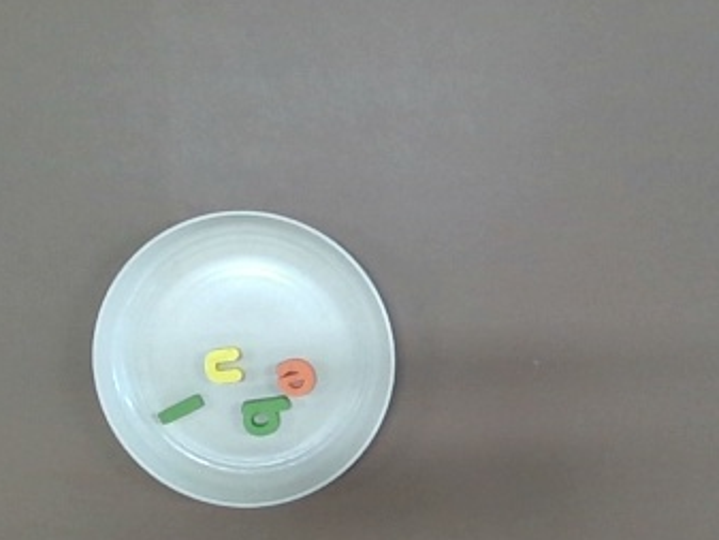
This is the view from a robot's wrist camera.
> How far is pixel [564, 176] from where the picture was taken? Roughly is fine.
approximately 56cm
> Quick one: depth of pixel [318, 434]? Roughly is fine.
approximately 56cm
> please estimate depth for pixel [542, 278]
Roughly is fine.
approximately 56cm
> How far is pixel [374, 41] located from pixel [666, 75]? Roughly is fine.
approximately 19cm
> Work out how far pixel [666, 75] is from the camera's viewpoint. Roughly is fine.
approximately 55cm
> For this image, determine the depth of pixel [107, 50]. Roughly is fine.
approximately 55cm
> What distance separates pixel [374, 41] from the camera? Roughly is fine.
approximately 55cm
